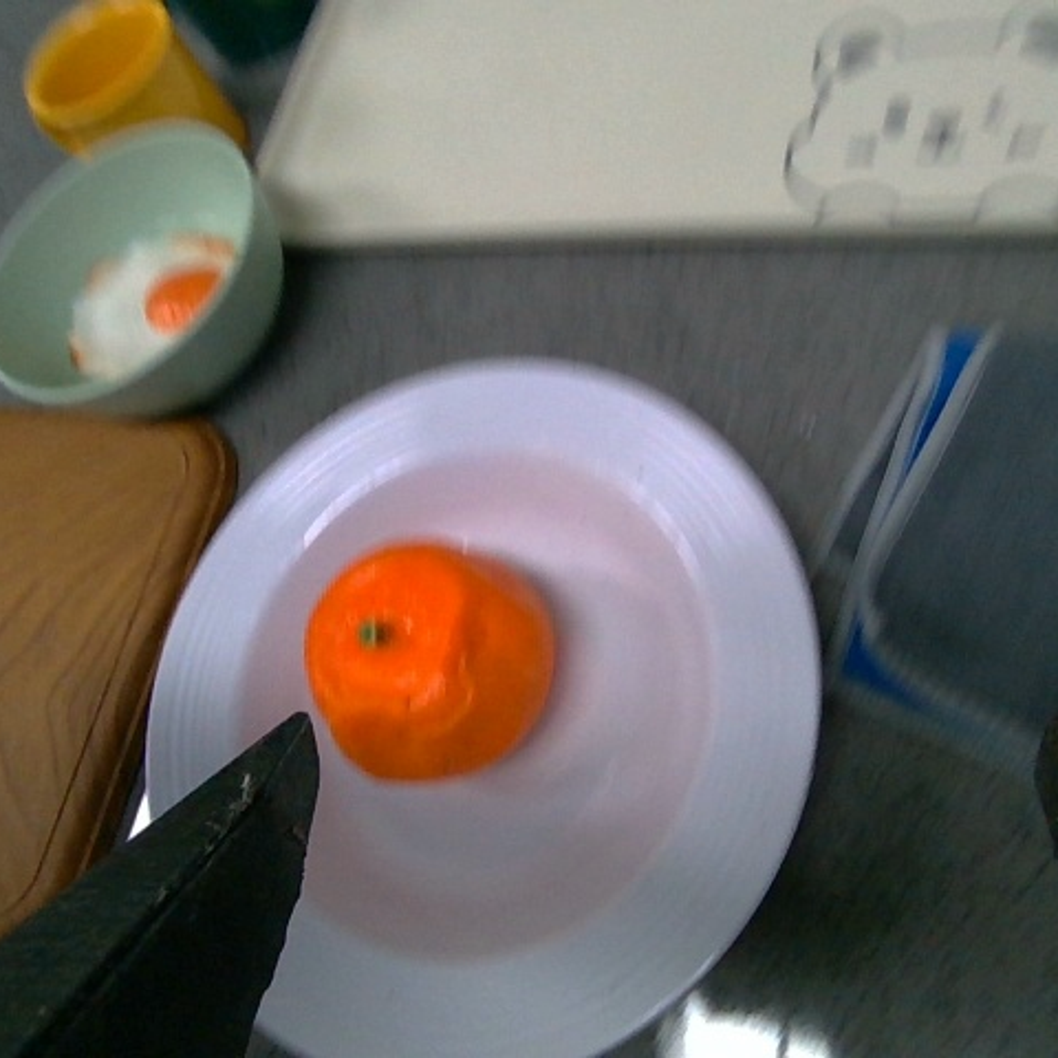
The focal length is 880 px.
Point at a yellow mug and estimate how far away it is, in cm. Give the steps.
Location: (113, 67)
Edges: (24, 79), (205, 72)
Apparent size = sqrt((205 - 24)^2 + (79 - 72)^2) = 181 px
Physical size: about 8.4 cm
Distance from the camera = focal length * physical size / apparent size = 880 * 8.4 / 181 = 40.8 cm
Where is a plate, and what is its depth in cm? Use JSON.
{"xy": [525, 904], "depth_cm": 25.3}
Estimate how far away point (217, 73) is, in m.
0.49
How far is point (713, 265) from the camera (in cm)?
34.4
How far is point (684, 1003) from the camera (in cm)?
24.9
